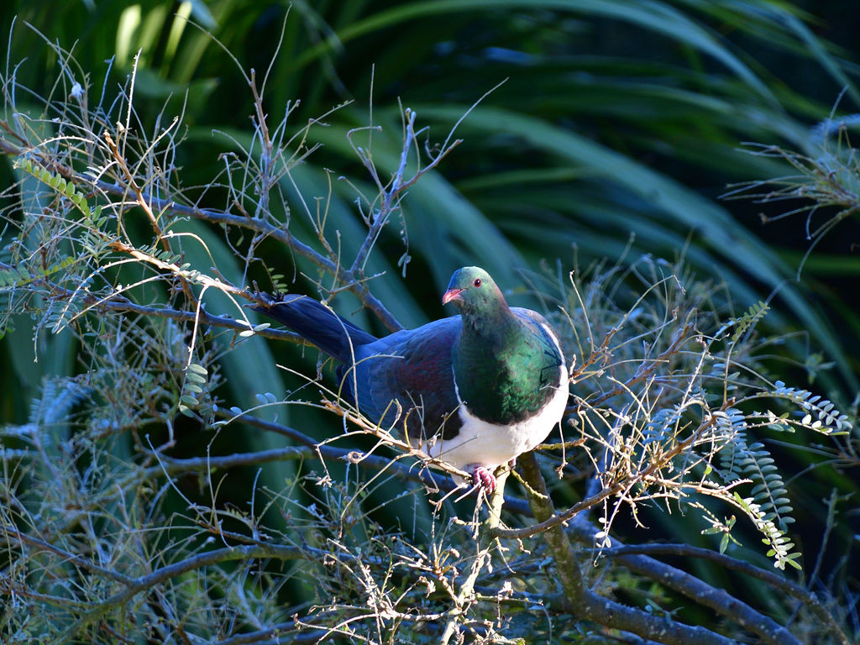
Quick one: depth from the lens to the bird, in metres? about 1.40 meters
